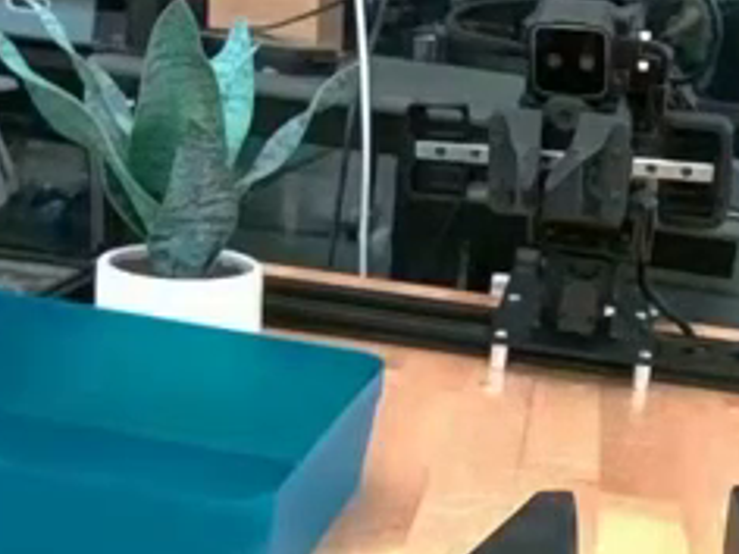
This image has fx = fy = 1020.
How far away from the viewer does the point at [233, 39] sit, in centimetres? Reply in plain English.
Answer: Roughly 70.5 centimetres.
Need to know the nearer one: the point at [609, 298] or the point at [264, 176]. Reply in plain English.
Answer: Closer: the point at [264, 176]
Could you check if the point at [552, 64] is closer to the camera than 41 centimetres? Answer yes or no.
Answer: No.
